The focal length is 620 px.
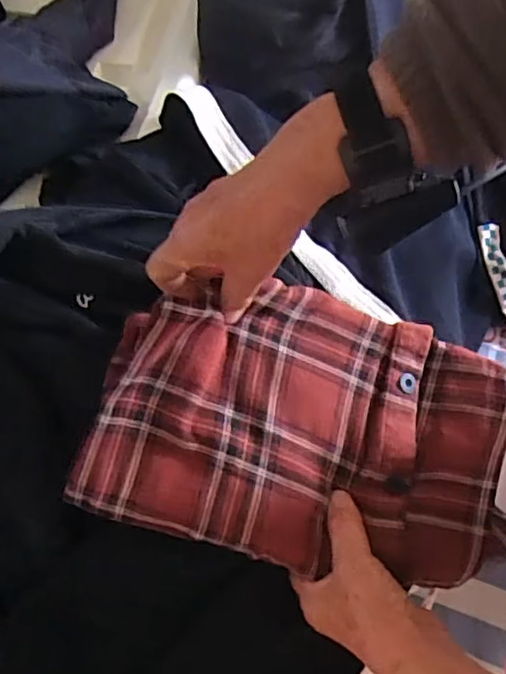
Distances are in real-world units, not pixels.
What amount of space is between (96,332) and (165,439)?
126 millimetres

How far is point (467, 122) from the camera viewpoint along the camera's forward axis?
0.313 meters

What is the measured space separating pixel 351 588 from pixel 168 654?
140 mm

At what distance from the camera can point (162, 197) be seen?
0.573 metres

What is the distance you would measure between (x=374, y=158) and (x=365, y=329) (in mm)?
158

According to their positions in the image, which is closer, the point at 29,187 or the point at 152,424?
the point at 152,424

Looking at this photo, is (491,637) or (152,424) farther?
(491,637)

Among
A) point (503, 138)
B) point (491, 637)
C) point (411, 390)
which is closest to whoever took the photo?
point (503, 138)

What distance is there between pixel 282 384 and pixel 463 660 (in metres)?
0.205

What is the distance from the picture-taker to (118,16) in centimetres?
73.7

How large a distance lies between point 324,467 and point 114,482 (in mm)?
146

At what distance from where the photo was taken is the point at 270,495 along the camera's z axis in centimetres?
41.9

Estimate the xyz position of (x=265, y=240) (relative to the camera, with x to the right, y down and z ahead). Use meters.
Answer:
(0.008, -0.057, 0.374)

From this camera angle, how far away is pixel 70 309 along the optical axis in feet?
1.655

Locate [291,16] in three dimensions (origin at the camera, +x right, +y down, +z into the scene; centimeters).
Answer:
(4.1, -33.1, 66.7)

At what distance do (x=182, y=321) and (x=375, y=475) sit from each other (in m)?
0.175

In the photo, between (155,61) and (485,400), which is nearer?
(485,400)

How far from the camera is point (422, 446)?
0.437m

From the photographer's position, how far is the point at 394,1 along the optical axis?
71.4 centimetres

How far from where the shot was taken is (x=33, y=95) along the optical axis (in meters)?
0.671

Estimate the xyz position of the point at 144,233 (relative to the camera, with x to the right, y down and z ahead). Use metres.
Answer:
(-0.090, -0.085, 0.529)

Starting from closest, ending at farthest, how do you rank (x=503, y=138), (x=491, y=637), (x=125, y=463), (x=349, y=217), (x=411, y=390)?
(x=503, y=138)
(x=349, y=217)
(x=125, y=463)
(x=411, y=390)
(x=491, y=637)

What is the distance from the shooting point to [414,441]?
0.441 m
